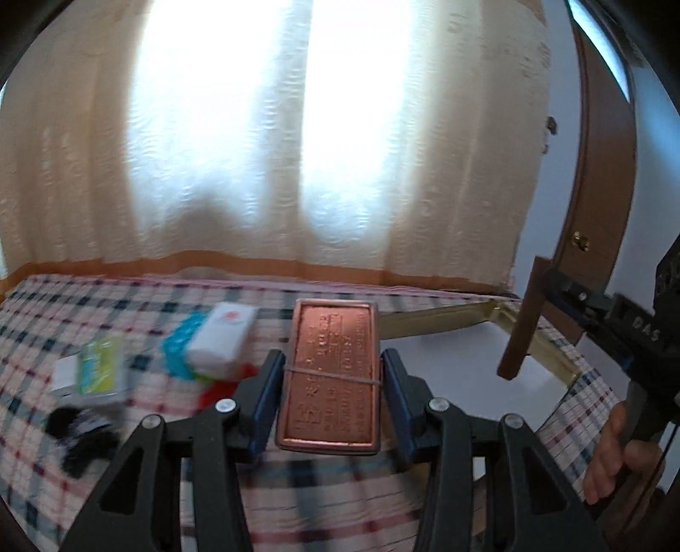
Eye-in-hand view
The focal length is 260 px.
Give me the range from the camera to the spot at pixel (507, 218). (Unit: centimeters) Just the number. 42.3
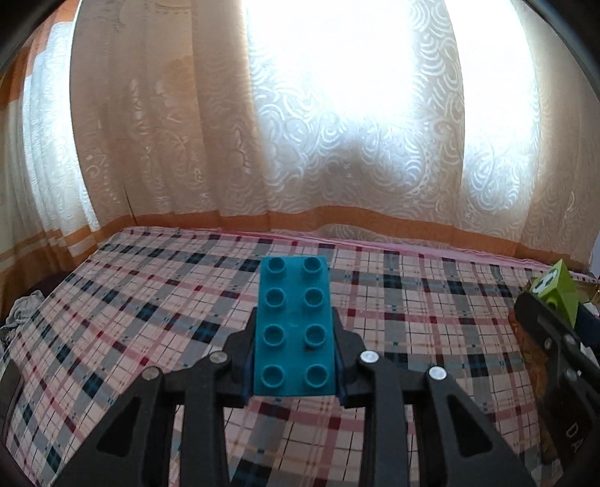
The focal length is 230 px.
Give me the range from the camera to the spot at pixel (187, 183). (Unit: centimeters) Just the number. 33.1
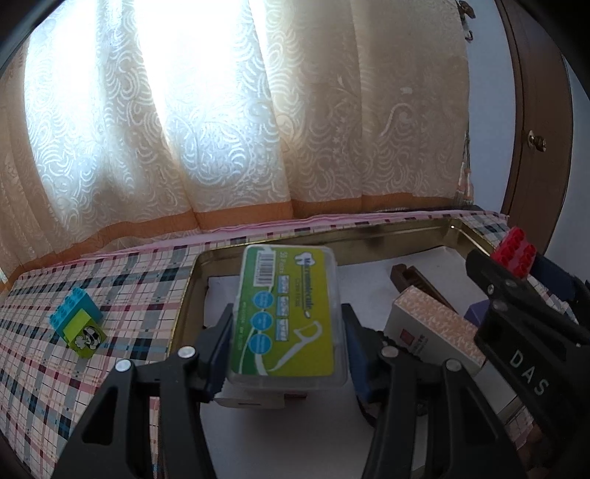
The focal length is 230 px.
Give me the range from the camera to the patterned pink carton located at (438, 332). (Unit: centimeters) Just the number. 10.9
